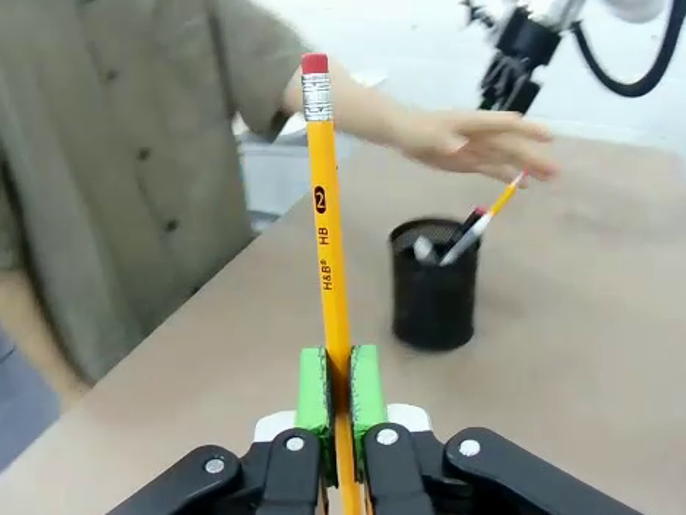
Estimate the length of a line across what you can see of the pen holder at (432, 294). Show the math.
Real span ≈ 12.2 cm
Edges: (434, 218), (434, 350)
Span in pixels = 350 - 218 = 132 px
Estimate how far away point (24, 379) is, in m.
1.718
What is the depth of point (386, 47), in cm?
185.2
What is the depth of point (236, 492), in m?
0.092
